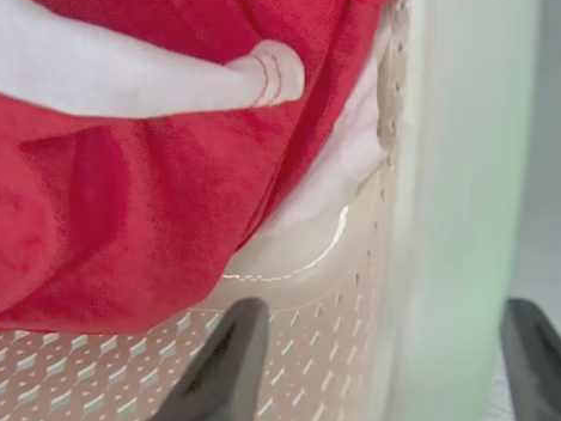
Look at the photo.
the point at (550,22) distance from lens	0.209 meters
the point at (312,219) distance from viewpoint	0.227 meters
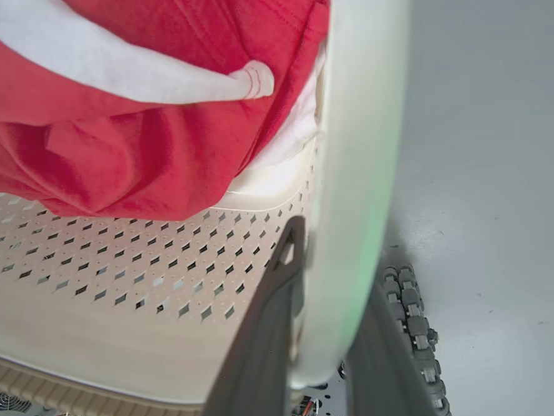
the point at (450,318) distance from lens	0.492 meters
the point at (513,331) distance from viewpoint	0.470 meters
